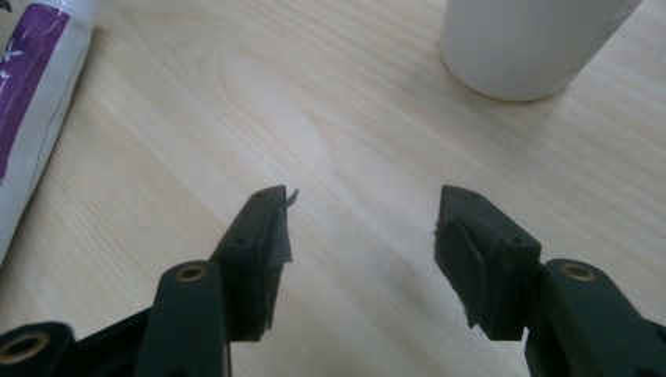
1. Could you estimate how far the cup at (526, 38) is from the camera? Answer in a sentence.
From the viewpoint of this photo, the cup at (526, 38) is 13.4 cm away.
2. Distance from camera: which is greater, the point at (467, 305) or the point at (117, 352)? Answer in a sentence.
Measured from the camera, the farther of the point at (467, 305) and the point at (117, 352) is the point at (467, 305).
3. distance the cup at (526, 38) and the point at (76, 212)
Answer in a sentence.
Taking depth into account, the cup at (526, 38) and the point at (76, 212) are 21.9 cm apart.
4. The point at (335, 27) is how far from the camera? Answer in a sentence.
By my estimate, the point at (335, 27) is 20.3 cm from the camera.
5. What's the z-distance of the point at (437, 27) from the camera? Answer in a sentence.
Looking through the camera, the point at (437, 27) is about 19.5 cm away.
6. is the point at (76, 212) more distant from the lens than the point at (96, 338)
Yes.
